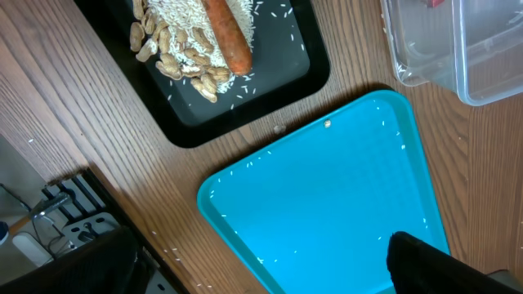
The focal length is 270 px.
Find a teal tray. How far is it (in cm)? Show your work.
Position in the image: (306, 207)
Edge pixels: (244, 263), (427, 168)
Apparent size = √((427 − 244)² + (263 − 168)²) = 206 px
True size ≈ 30.8 cm
Distance from the camera = focal length × true size ÷ apparent size = 270 × 30.8 ÷ 206 = 40.4 cm
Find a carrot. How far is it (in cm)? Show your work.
Position in the image: (233, 45)
Edge pixels: (216, 40), (240, 29)
Apparent size = √((240 − 216)² + (40 − 29)²) = 26 px
True size ≈ 2.5 cm
Distance from the camera = focal length × true size ÷ apparent size = 270 × 2.5 ÷ 26 = 26.0 cm
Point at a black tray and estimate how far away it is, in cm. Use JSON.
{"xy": [291, 68], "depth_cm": 29.9}
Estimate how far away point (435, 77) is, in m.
0.261
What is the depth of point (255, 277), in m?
0.450
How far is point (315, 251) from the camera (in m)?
0.436
